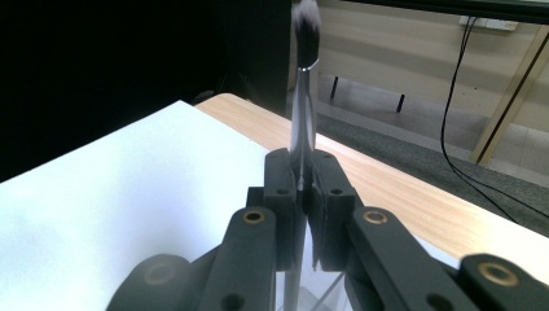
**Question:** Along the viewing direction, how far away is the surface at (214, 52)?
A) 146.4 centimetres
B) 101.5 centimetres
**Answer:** B)

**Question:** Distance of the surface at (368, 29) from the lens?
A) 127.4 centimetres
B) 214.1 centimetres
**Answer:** A)

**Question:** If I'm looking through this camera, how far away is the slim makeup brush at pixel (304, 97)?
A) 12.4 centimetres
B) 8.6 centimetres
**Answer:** B)

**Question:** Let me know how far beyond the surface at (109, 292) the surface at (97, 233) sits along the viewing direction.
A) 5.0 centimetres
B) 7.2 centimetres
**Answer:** A)

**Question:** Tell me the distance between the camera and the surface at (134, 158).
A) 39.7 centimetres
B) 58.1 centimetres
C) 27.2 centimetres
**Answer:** A)

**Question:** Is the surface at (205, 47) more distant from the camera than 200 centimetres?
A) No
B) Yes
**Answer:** A)

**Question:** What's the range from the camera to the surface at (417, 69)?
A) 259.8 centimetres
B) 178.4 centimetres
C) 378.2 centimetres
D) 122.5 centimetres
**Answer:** D)

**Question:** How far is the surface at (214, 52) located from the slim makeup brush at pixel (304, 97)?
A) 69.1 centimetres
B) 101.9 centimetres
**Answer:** B)

